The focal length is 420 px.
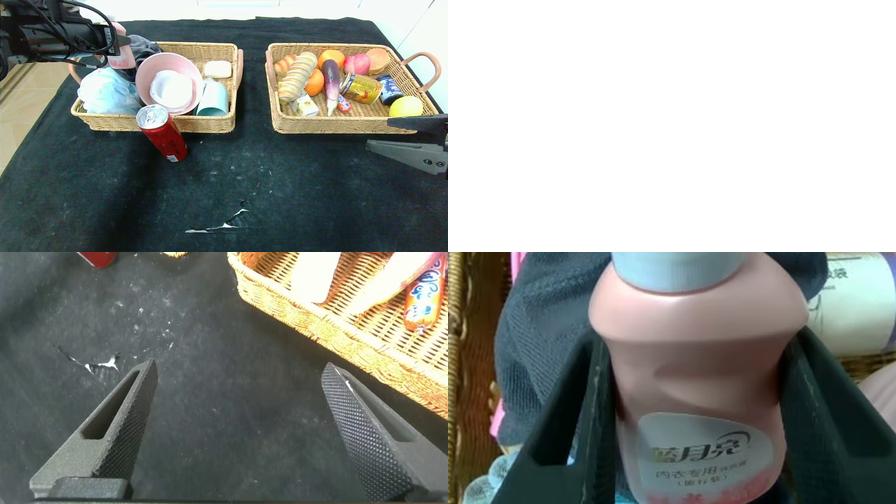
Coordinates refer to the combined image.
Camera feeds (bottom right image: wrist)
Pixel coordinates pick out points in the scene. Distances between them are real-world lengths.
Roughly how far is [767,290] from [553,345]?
9.5 centimetres

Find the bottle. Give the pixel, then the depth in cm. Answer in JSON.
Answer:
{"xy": [691, 349], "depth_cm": 9.4}

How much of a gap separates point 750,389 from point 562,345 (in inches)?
3.28

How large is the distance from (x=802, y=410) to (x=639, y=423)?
0.041 metres

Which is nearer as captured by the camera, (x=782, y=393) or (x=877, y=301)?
(x=782, y=393)

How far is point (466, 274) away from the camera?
25.2 cm

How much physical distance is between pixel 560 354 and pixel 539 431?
0.249 feet

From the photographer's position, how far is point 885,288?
232 millimetres

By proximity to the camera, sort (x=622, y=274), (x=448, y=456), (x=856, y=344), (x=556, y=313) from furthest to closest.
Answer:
(x=856, y=344)
(x=448, y=456)
(x=556, y=313)
(x=622, y=274)

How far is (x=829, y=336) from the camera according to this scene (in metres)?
0.240

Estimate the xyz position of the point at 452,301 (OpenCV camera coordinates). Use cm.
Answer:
(-12.9, -4.5, 23.9)

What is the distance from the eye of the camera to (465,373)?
0.240m

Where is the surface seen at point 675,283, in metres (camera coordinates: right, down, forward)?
(0.001, -0.020, 0.089)

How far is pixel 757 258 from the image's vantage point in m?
0.097

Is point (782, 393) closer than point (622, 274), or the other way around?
point (622, 274)

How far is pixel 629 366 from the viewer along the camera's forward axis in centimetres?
10.0

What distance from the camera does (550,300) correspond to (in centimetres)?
17.9

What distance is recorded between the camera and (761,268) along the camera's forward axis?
97mm
